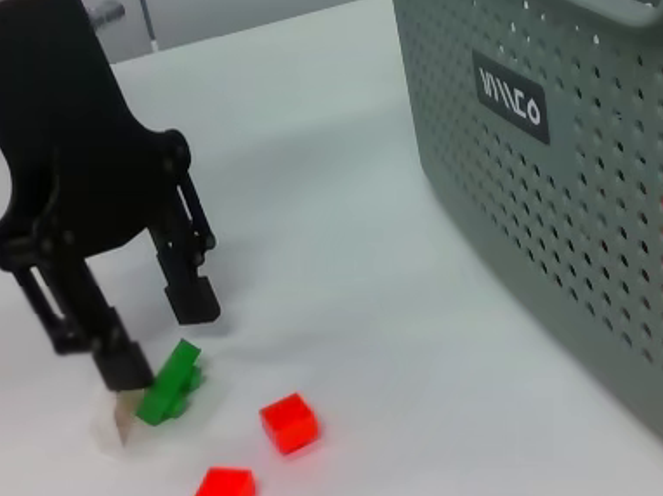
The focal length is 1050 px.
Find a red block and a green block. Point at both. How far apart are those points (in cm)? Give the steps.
Red block: at (290, 424), depth ≈ 37.9 cm
Green block: at (164, 404), depth ≈ 40.6 cm
Offset in the image plane ≈ 5.1 cm
Depth offset = 40.6 - 37.9 = 2.7 cm
Distance = sqrt(offset in the image plane^2 + depth offset^2) = sqrt(5.1^2 + 2.7^2) = 5.8 cm
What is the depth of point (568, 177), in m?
0.35
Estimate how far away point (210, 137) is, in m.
0.63
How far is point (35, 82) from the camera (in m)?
0.36
